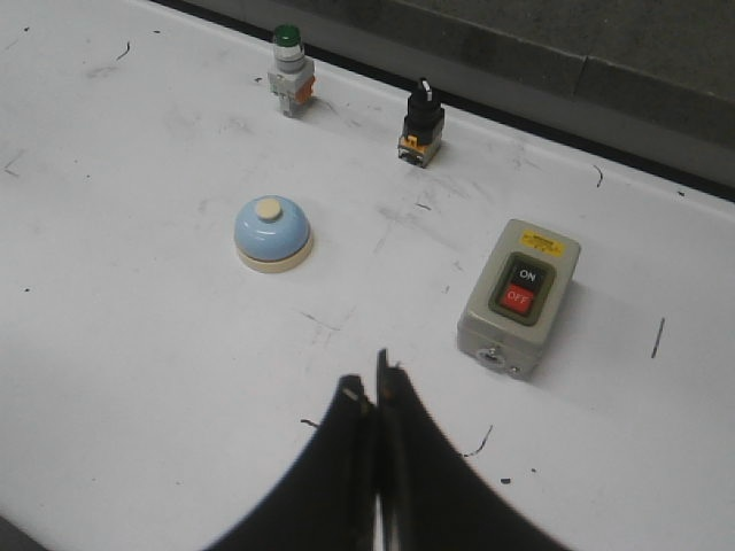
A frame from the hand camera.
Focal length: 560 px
Input: Grasp planning: width of the grey switch box? Tell me briefly.
Output: Approximately 5.4 centimetres.
Input: What would the grey switch box measure tip to tip? Tell me briefly.
Output: It's about 10.5 centimetres long.
Input: Give the depth of the grey switch box relative to the camera. Tell me briefly.
Output: Depth: 36.3 centimetres.
